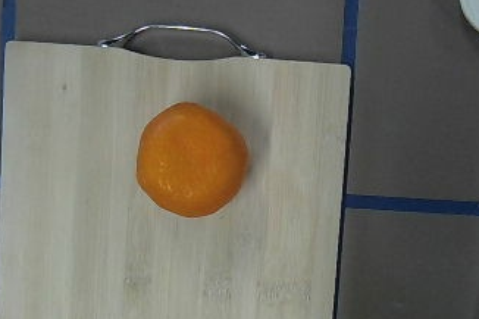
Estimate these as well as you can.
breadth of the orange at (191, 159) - 7.0 cm
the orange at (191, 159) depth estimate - 42.1 cm
